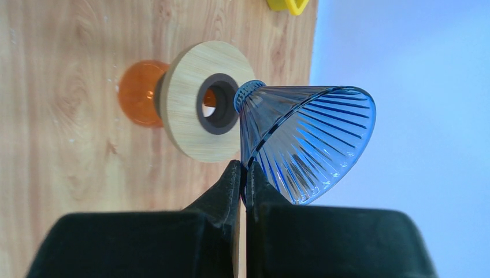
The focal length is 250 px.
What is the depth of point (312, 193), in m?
0.170
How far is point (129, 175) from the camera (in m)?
0.335
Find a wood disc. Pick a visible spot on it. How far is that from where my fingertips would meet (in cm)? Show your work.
Where the fingertips would meet: at (232, 167), depth ≈ 14.9 cm
Wood disc: at (210, 66), depth ≈ 22.9 cm
Ahead = object depth - fingertip depth = 22.9 - 14.9 = 8.0 cm
Right of the fingertips ≈ -2.4 cm
Down from the fingertips ≈ -8.3 cm
Total distance = sqrt(ahead^2 + right^2 + down^2) = sqrt(8.0^2 + (-2.4)^2 + (-8.3)^2) = 11.8 cm
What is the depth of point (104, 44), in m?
0.286
